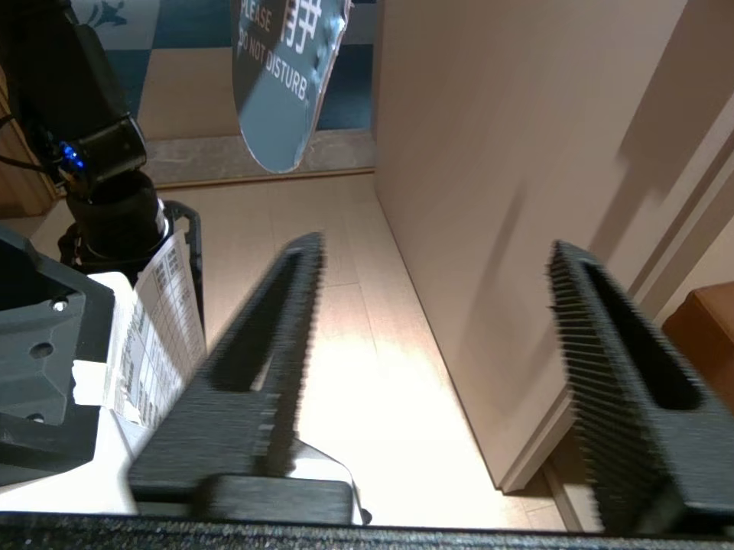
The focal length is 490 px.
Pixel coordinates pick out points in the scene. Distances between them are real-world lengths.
<question>How long would a straight line from the spot at 520,160 to the spot at 324,182 be?</question>
<answer>Around 36.3 inches</answer>
<question>Give the 3D distance separating the spot at 409,118 and the spot at 380,464.</question>
<answer>Around 27.7 inches</answer>
<question>How far is it from the spot at 49,58 over to the spot at 657,46?</question>
<answer>Around 19.5 inches</answer>
<question>Give me the range from the camera to the spot at 520,160.</question>
<answer>Around 24.9 inches</answer>
<question>what is distance of the spot at 49,58 to the camera</question>
<answer>Around 16.0 inches</answer>
<question>Let me know the depth of the spot at 324,182.</question>
<answer>Around 58.5 inches</answer>
<question>Guess how far the spot at 409,118 is from the lens.</question>
<answer>Around 41.1 inches</answer>
<question>The spot at 380,464 or the spot at 12,44, farther from camera?</question>
<answer>The spot at 380,464</answer>
